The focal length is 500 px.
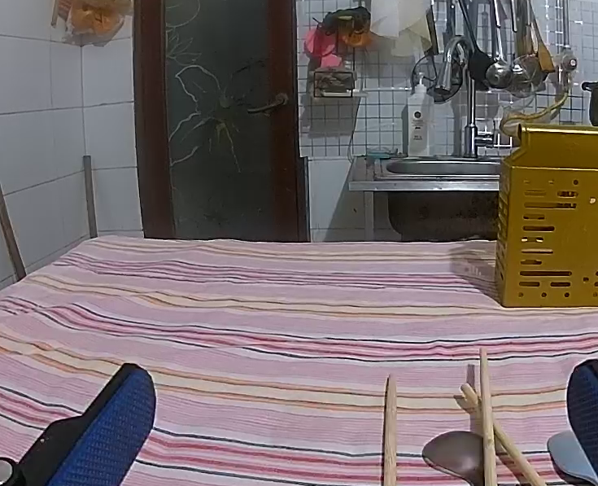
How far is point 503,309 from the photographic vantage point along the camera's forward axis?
0.426 m

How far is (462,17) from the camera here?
4.926 ft

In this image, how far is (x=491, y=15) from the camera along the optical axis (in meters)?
1.477

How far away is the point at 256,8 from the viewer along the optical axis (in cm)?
166.3

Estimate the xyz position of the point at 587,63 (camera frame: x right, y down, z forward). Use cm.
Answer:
(102.1, -64.6, 150.8)

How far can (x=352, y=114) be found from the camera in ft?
5.555

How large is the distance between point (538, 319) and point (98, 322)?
38.1 centimetres

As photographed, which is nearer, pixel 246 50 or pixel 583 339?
pixel 583 339

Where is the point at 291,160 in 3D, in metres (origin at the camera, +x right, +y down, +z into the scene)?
(-0.028, -0.292, 1.777)

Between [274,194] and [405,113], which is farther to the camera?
[274,194]

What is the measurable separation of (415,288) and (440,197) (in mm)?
793

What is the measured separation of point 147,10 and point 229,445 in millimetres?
1830

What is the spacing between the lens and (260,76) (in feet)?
5.667

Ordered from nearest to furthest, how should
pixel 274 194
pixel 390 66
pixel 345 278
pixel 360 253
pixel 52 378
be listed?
1. pixel 52 378
2. pixel 345 278
3. pixel 360 253
4. pixel 390 66
5. pixel 274 194

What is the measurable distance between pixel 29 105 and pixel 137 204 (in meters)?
0.593

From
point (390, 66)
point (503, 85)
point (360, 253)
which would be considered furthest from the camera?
point (390, 66)

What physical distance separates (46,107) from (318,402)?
168.7 centimetres

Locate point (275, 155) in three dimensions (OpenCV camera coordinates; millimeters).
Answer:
(-87, -315, 1792)

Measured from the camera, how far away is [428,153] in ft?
5.350

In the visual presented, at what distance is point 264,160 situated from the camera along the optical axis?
180.8cm

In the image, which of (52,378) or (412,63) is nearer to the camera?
(52,378)

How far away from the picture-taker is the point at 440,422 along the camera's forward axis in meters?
0.274

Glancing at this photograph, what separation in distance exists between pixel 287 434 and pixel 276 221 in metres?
1.596
